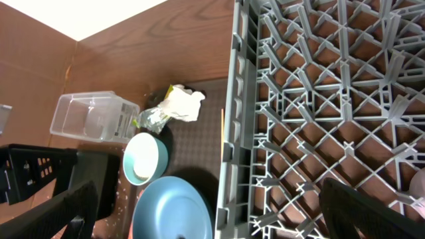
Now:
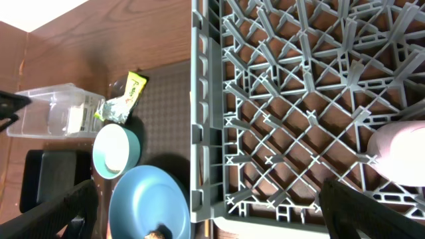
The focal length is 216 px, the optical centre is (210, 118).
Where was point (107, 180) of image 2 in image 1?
[133, 186]
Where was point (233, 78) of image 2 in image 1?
[266, 99]
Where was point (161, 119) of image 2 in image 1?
[191, 133]
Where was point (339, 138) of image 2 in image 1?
[377, 172]
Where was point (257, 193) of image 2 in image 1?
[282, 219]
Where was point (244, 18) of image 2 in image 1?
[282, 42]
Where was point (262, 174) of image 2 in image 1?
[290, 200]
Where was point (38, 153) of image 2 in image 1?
[73, 151]
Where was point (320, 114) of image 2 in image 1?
[356, 145]
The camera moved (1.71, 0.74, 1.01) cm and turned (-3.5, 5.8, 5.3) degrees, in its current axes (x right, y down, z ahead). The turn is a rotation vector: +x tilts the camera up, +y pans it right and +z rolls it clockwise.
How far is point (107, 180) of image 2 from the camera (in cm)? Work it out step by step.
Same point in image 1: (133, 186)
Lens distortion: small
Corrected for the turn = (133, 186) rotated by (3.5, -5.8, -5.3) degrees = (115, 182)
Parallax in x = 115 - 107 = 8 px, too small to triangulate
Depth ≈ 53.5 cm
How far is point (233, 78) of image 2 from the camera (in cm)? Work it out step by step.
Same point in image 1: (266, 99)
Lens distortion: small
Corrected for the turn = (266, 99) rotated by (3.5, -5.8, -5.3) degrees = (241, 82)
Parallax in x = 241 - 233 = 8 px, too small to triangulate
Depth ≈ 40.4 cm
